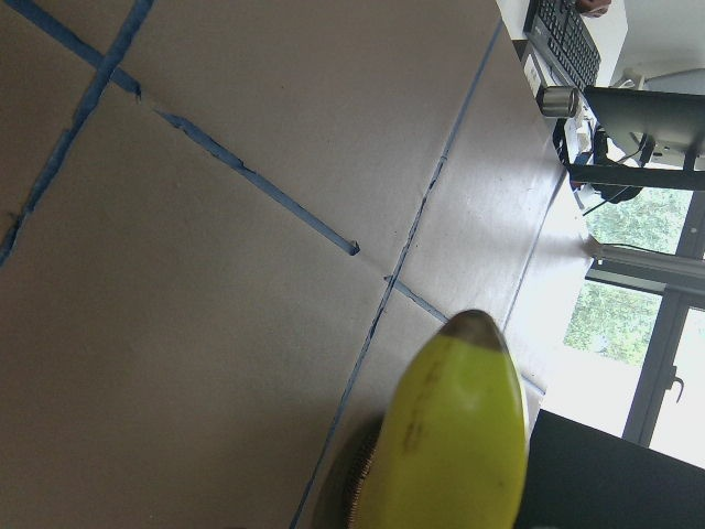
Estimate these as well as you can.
Operator: Looking at this photo, is point x=539, y=357 farther from the camera than point x=227, y=101?
Robot: yes
Operator: In the actual world, point x=368, y=169 is how far from point x=224, y=499 (centimetres)? Tell me briefly.
Robot: Just about 36.2 cm.
Operator: Depth check: is point x=15, y=384 in front of point x=224, y=499 from the camera's point of view?
Robot: yes
Operator: quick q: point x=140, y=130 farther from cam than point x=368, y=169?
Robot: no
